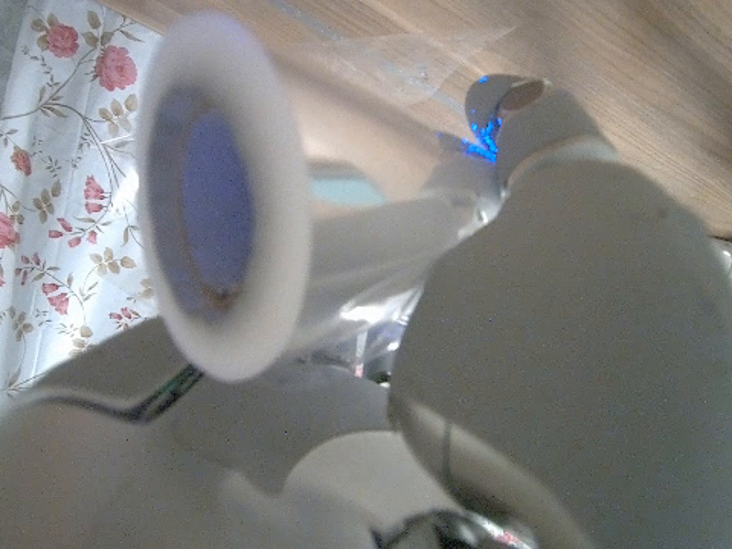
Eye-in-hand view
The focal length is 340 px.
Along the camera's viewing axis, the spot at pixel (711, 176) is 38.5 cm out.
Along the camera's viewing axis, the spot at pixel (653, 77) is 28.8 cm out.
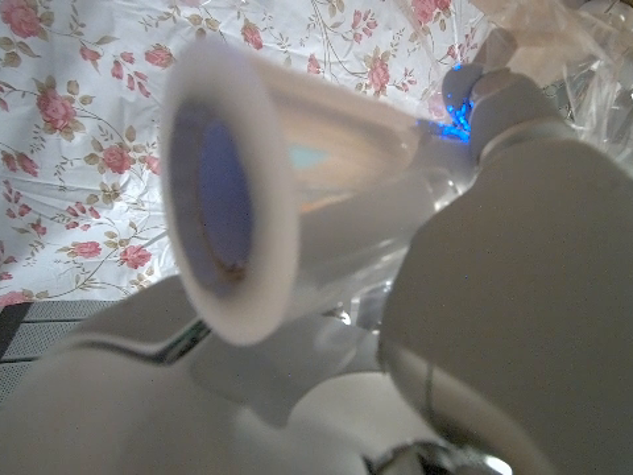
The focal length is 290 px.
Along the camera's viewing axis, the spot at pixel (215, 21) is 59.0 cm out.
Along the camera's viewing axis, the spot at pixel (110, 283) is 79.4 cm out.
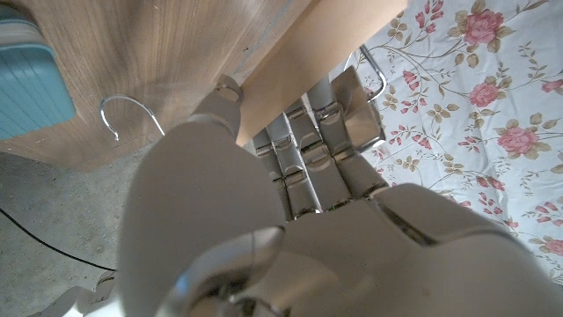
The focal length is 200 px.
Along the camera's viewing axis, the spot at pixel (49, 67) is 14.7 cm out.
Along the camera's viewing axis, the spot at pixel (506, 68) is 39.7 cm out.
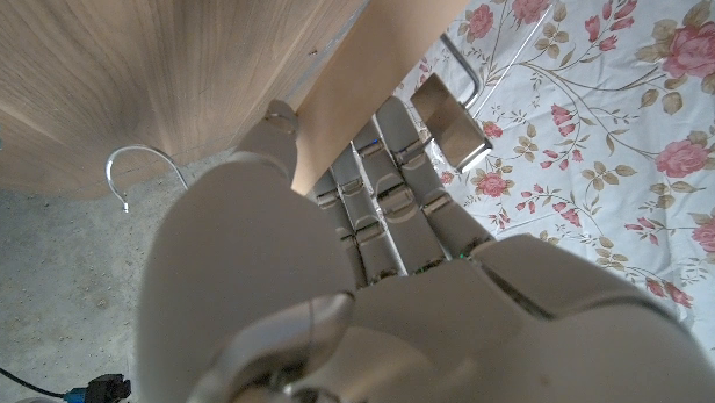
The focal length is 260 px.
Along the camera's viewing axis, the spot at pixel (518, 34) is 47.1 cm out.
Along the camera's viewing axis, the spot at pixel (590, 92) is 43.1 cm out.
